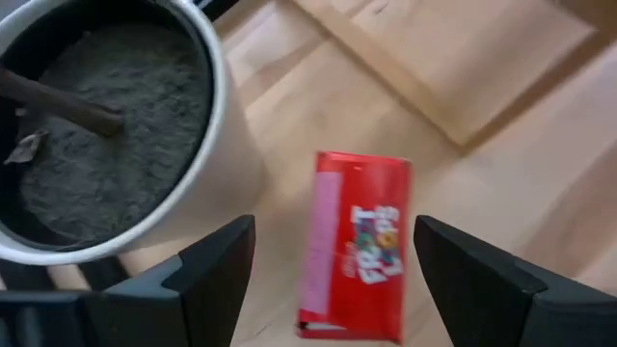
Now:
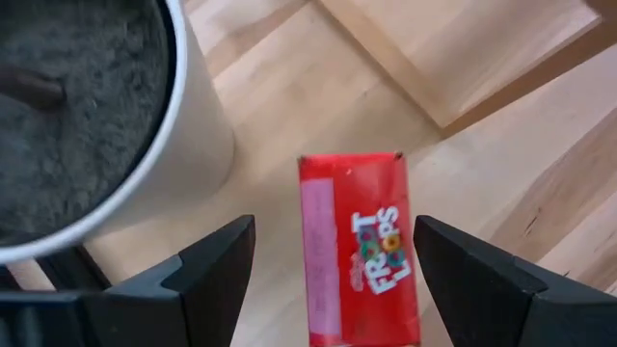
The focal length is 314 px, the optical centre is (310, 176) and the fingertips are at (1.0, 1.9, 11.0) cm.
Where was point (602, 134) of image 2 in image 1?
out of view
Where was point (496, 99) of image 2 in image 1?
[511, 114]
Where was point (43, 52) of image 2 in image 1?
[107, 90]
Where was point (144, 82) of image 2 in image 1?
[187, 109]
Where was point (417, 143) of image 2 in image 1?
[437, 161]
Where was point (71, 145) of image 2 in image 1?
[127, 165]
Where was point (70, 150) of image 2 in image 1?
[126, 170]
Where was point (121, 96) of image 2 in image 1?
[169, 122]
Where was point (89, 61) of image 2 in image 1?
[143, 95]
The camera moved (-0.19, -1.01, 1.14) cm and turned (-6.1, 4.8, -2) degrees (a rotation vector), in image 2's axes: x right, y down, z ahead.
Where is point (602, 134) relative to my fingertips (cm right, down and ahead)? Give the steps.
In image 1: out of view, so can't triangulate
Estimated depth: about 23.5 cm
Right of the camera: about 22.2 cm
Down from the camera: about -3.2 cm
From the fingertips = (right, down, depth) - fingertips = (22.2, -3.2, 23.5) - (1.0, 1.9, 11.0) = (21.2, -5.1, 12.5) cm
Between the fingers? no
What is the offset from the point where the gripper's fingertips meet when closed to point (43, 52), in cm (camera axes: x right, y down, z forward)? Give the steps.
In image 1: (107, 90)
Lens distortion: small
With the camera's turn undone = (107, 90) rotated by (6.1, -4.8, 2) degrees = (63, 38)
Shift in x = 63 - 43 = 20 px
Pixels from centre = 63 - 310 = -247 px
Depth = (focal length * move right - pixels from centre * move ahead) / shift = (314 * (-0.19) - (-247) * 1.14) / 20 = (-59.66 - (-281.58)) / 20 = 221.92 / 20 = 11.1 cm
Right of the camera: about -9.6 cm
Down from the camera: about -4.4 cm
From the fingertips = (right, down, depth) - fingertips = (-9.6, -4.4, 11.1) - (1.0, 1.9, 11.0) = (-10.6, -6.3, 0.1) cm
Between the fingers? no
